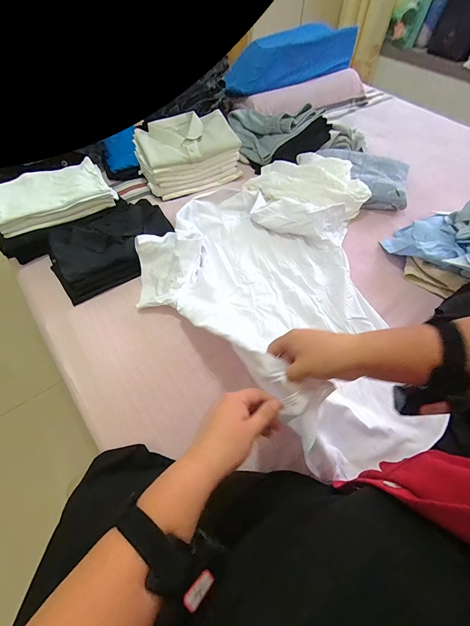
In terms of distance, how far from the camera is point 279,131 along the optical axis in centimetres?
94.5

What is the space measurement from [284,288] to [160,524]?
1.822 feet

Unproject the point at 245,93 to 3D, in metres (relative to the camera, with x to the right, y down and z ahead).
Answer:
(0.039, -0.809, 1.069)

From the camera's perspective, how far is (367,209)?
861 mm

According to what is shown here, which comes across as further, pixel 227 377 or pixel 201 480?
pixel 227 377

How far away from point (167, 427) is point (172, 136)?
0.813 meters

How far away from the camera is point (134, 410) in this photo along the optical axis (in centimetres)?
56.6

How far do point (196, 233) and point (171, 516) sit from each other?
61.3 cm

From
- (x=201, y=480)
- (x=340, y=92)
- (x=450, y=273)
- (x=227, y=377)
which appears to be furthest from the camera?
(x=340, y=92)

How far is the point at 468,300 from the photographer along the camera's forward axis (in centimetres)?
55.7

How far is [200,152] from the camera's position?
853mm

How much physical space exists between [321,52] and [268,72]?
213 millimetres

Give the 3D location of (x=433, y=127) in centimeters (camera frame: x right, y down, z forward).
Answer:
(77.7, -72.6, 113.4)

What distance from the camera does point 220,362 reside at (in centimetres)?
60.5

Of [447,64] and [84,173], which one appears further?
[447,64]

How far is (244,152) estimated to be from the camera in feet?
3.241

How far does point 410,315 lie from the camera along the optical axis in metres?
0.671

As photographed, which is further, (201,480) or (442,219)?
(442,219)

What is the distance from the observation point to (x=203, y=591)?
0.836 ft

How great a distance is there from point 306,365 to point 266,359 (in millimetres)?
63

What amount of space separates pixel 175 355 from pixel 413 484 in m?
0.476

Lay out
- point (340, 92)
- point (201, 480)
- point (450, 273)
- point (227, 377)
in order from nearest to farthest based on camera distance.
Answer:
1. point (201, 480)
2. point (227, 377)
3. point (450, 273)
4. point (340, 92)

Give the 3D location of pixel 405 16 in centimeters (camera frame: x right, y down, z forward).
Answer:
(97.4, -169.8, 165.8)
